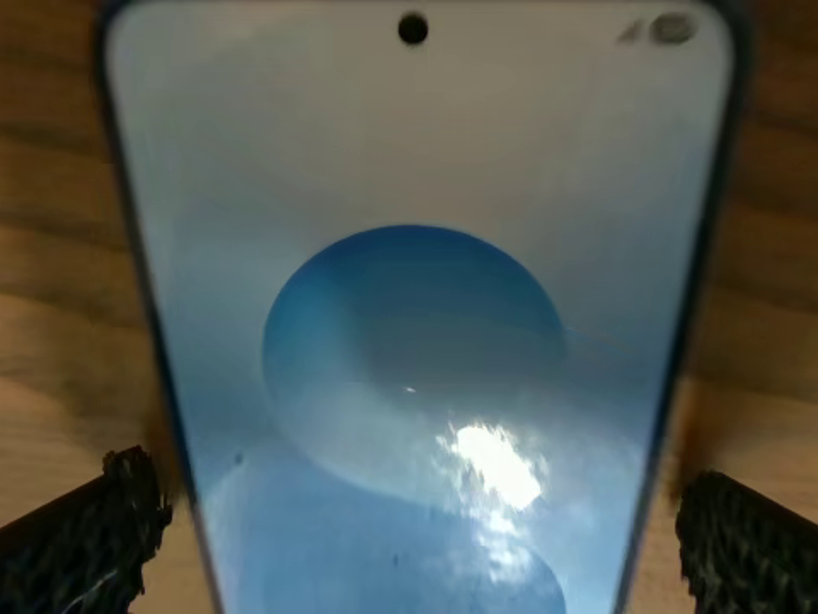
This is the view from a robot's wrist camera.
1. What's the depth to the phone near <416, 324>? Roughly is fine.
3 in.
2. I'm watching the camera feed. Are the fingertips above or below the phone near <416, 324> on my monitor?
Below.
